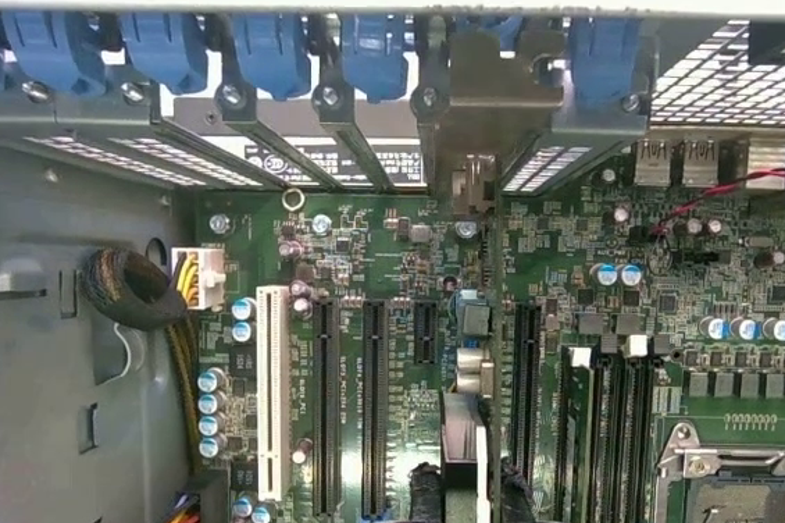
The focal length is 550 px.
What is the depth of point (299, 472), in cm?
22.8
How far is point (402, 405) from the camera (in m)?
0.23
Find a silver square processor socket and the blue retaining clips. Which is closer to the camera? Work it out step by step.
Silver square processor socket: pixel (748, 511), depth ≈ 22.8 cm
Blue retaining clips: pixel (268, 45), depth ≈ 9.6 cm
Comparison: 9.6 < 22.8
Closer: blue retaining clips
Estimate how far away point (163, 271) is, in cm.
21.1
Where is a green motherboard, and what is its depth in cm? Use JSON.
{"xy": [406, 252], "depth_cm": 22.1}
